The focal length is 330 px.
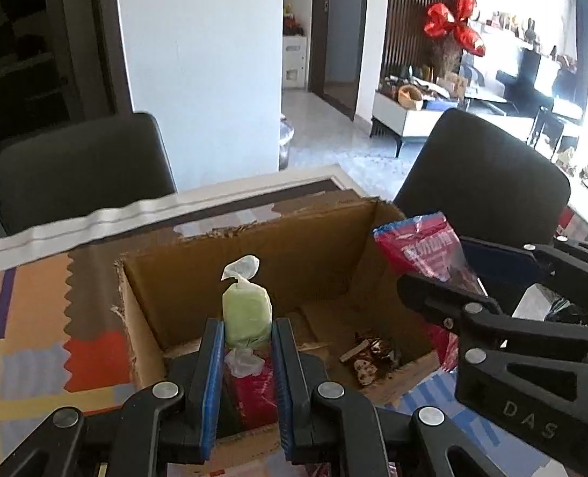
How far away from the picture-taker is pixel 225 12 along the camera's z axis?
96.5 cm

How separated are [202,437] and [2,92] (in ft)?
11.433

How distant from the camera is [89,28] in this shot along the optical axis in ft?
2.884

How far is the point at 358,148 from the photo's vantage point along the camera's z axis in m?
2.380

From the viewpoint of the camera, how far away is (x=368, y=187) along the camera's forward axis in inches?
78.17

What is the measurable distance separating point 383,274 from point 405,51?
97.03 inches

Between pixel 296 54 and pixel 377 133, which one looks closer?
pixel 377 133

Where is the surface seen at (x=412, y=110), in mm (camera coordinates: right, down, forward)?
(827, -860, 2025)

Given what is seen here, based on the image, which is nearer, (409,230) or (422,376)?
(409,230)

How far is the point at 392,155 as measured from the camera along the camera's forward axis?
2350 mm

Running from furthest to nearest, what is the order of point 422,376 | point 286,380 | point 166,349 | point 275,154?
1. point 275,154
2. point 166,349
3. point 422,376
4. point 286,380

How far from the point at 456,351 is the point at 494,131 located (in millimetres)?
681

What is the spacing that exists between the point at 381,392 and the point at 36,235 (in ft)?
1.808

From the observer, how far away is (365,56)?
2.294 m

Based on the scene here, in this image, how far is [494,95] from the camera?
9.240ft

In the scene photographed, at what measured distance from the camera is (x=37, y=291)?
35.3 centimetres

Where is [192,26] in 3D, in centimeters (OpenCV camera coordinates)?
(-33.0, -75.8, 95.2)

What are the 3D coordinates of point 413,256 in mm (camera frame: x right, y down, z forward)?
(57, 8, 150)

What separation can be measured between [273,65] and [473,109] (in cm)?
219.3

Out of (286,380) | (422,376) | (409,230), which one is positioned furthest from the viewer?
(422,376)

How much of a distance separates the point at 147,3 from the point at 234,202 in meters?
0.881

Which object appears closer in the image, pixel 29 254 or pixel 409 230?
pixel 409 230

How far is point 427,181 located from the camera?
2.447 feet
